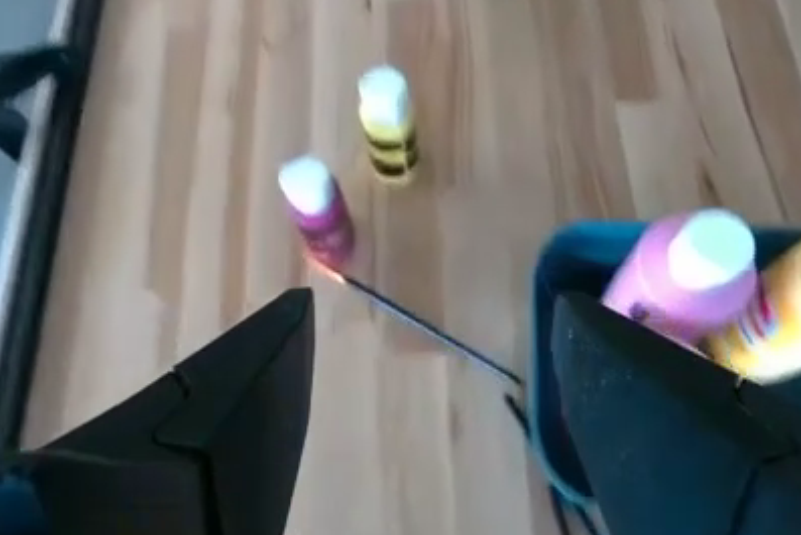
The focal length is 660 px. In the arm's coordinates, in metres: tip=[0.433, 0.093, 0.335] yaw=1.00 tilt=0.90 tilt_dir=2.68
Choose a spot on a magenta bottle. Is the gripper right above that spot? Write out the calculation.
Magenta bottle: at (682, 285)
Spot straight below the gripper: (478, 529)
Error right in the picture ~ 0.091 m
Error up in the picture ~ 0.073 m
Picture right, in the arm's axes = (cos(yaw), sin(yaw)) = (cos(1.00), sin(1.00)) = (0.540, 0.841)
Picture up, in the arm's axes = (-sin(yaw), cos(yaw)) = (-0.841, 0.540)
Move = error right * picture right + error up * picture up = 0.091 * (0.540, 0.841) + 0.073 * (-0.841, 0.540) = (-0.012, 0.116) m
Goal = tip + move = (0.433, 0.093) + (-0.012, 0.116) = (0.421, 0.209) m
Length of the move = sqrt((-0.012)**2 + 0.116**2) = 0.117 m
Lined up (within 0.02 m)? 0.117 >= 0.02, so no
